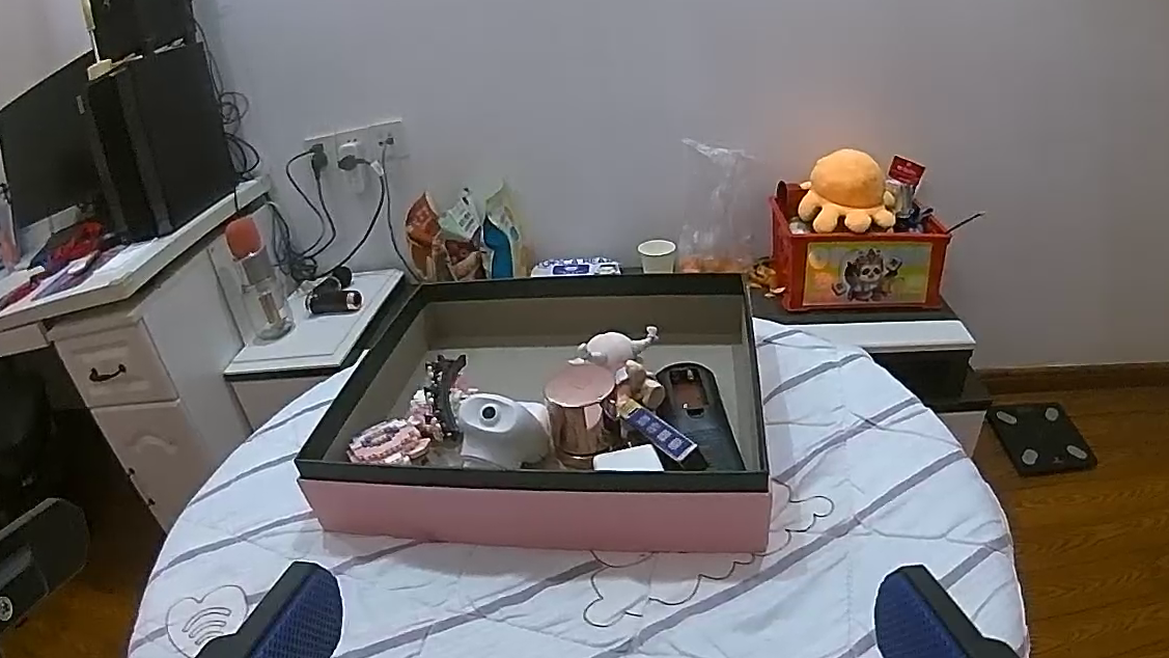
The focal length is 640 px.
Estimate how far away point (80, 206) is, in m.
1.236
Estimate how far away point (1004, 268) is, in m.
1.325
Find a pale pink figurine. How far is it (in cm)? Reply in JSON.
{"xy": [617, 351], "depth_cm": 46.4}
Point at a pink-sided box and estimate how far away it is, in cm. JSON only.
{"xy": [534, 510], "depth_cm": 35.2}
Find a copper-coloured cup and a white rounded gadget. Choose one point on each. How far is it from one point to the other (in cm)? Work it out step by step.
Copper-coloured cup: at (581, 416), depth ~ 39.3 cm
White rounded gadget: at (503, 429), depth ~ 38.2 cm
Offset across the image ~ 4.7 cm
Depth offset = 39.3 - 38.2 = 1.1 cm
Total distance = sqrt(offset across the image**2 + depth offset**2) = sqrt(4.7**2 + 1.1**2) = 4.8 cm
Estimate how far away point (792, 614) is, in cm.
31.0
